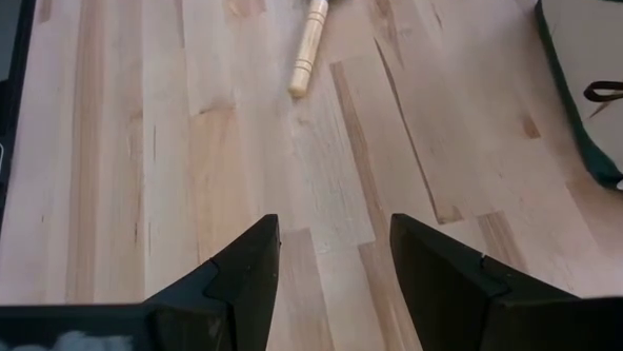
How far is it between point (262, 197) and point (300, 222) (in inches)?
1.44

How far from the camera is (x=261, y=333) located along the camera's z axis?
3.22 inches

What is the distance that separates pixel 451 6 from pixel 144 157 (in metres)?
0.295

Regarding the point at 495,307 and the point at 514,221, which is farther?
the point at 514,221

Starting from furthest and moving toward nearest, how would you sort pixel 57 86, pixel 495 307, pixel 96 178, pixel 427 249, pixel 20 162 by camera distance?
pixel 57 86 → pixel 20 162 → pixel 96 178 → pixel 427 249 → pixel 495 307

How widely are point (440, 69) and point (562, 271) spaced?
165 mm

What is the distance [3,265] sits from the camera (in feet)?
0.945

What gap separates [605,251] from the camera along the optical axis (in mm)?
209

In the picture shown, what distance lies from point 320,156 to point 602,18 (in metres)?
0.189

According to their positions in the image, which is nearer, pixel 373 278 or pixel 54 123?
pixel 373 278

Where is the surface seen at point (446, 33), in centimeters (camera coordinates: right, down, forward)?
(11.2, -11.7, 28.1)

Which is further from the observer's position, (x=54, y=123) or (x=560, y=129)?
(x=54, y=123)

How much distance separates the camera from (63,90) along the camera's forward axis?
0.345 meters

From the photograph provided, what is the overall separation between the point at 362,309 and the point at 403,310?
26 millimetres

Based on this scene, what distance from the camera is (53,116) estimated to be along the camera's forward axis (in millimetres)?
335

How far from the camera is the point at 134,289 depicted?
259mm

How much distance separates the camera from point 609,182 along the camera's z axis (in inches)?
8.56

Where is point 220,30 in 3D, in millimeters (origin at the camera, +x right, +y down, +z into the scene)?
(-89, -141, 331)

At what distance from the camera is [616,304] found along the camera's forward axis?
0.040 m

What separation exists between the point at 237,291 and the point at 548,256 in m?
0.224

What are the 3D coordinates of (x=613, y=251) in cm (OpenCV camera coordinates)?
(18.4, 4.6, 20.8)

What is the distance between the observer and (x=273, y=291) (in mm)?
93

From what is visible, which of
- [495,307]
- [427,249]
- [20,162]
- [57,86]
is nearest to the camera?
[495,307]
